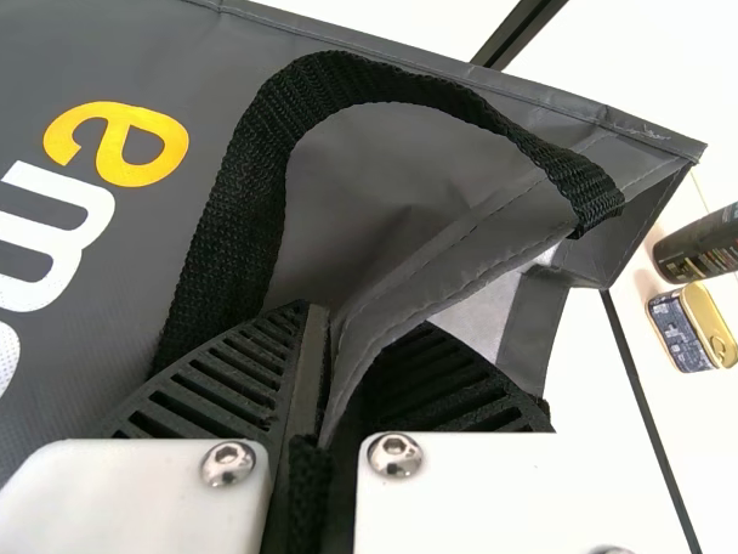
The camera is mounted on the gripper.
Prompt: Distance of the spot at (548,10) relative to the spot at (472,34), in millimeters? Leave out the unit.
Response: 61

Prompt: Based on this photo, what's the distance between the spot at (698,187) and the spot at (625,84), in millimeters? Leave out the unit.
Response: 323

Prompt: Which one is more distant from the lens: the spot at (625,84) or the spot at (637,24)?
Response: spot at (625,84)

